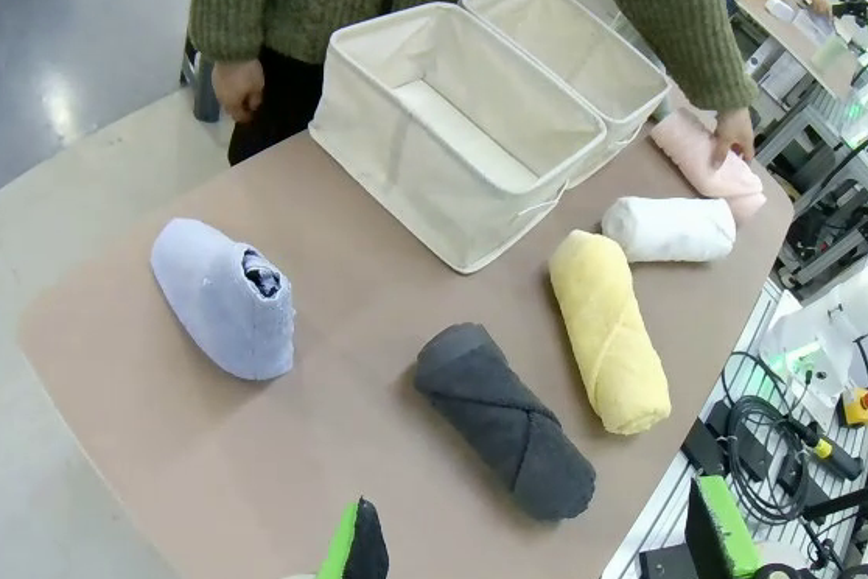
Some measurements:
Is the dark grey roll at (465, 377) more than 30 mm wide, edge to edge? Yes
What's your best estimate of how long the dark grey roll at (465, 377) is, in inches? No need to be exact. 8
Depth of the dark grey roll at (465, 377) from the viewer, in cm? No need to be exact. 50
